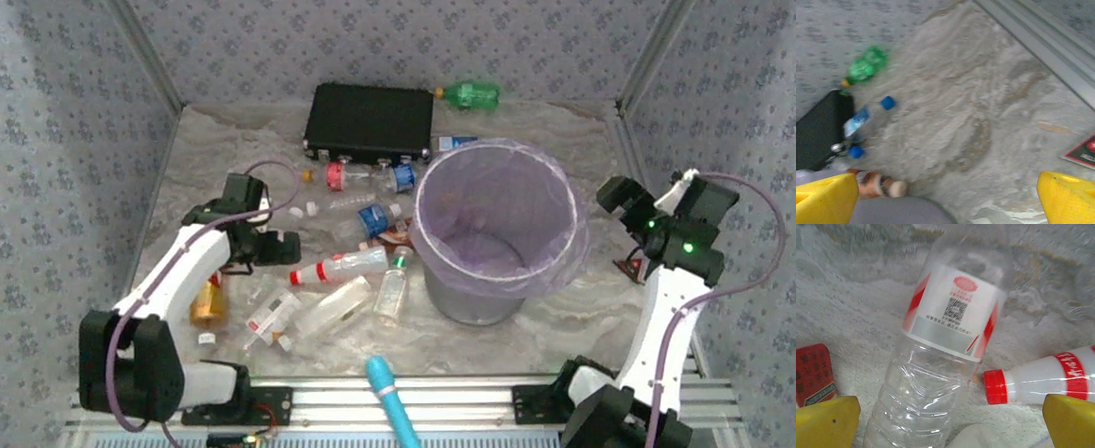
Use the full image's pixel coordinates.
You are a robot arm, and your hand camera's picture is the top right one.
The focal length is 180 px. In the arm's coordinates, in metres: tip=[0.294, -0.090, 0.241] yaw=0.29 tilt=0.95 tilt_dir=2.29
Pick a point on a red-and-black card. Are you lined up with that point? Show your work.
Red-and-black card: at (1085, 151)
Where the gripper would land if it went straight down: (1024, 183)
Gap right in the picture ≈ 0.085 m
Gap up in the picture ≈ 0.037 m
Picture right, in the arm's axes = (cos(yaw), sin(yaw)) = (cos(0.29), sin(0.29)) = (0.958, 0.286)
Picture up, in the arm's axes = (-sin(yaw), cos(yaw)) = (-0.286, 0.958)
Move = gap right × picture right + gap up × picture up = 0.085 × (0.958, 0.286) + 0.037 × (-0.286, 0.958) = (0.071, 0.060) m
Goal = tip + move = (0.294, -0.090) + (0.071, 0.060) = (0.365, -0.030) m
Distance to move = √(0.071² + 0.060²) = 0.093 m
Lined up (within 0.02 m)? 0.093 ≥ 0.02, so no
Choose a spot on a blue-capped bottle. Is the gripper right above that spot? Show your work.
Blue-capped bottle: at (866, 116)
Where the gripper would land if it went straight down: (1024, 183)
Gap right in the picture ≈ -0.319 m
Gap up in the picture ≈ 0.157 m
Picture right, in the arm's axes = (cos(yaw), sin(yaw)) = (cos(0.29), sin(0.29)) = (0.958, 0.286)
Picture up, in the arm's axes = (-sin(yaw), cos(yaw)) = (-0.286, 0.958)
Move = gap right × picture right + gap up × picture up = -0.319 × (0.958, 0.286) + 0.157 × (-0.286, 0.958) = (-0.351, 0.059) m
Goal = tip + move = (0.294, -0.090) + (-0.351, 0.059) = (-0.057, -0.031) m
Distance to move = √((-0.351)² + 0.059²) = 0.356 m
Lined up (within 0.02 m)? 0.356 ≥ 0.02, so no
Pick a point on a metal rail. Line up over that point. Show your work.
Metal rail: at (1039, 42)
Where the gripper would land if it went straight down: (1024, 183)
Gap right in the picture ≈ 0.067 m
Gap up in the picture ≈ 0.235 m
Picture right, in the arm's axes = (cos(yaw), sin(yaw)) = (cos(0.29), sin(0.29)) = (0.958, 0.286)
Picture up, in the arm's axes = (-sin(yaw), cos(yaw)) = (-0.286, 0.958)
Move = gap right × picture right + gap up × picture up = 0.067 × (0.958, 0.286) + 0.235 × (-0.286, 0.958) = (-0.003, 0.244) m
Goal = tip + move = (0.294, -0.090) + (-0.003, 0.244) = (0.291, 0.154) m
Distance to move = √((-0.003)² + 0.244²) = 0.244 m
Lined up to begin with (within 0.02 m)? 0.244 ≥ 0.02, so no
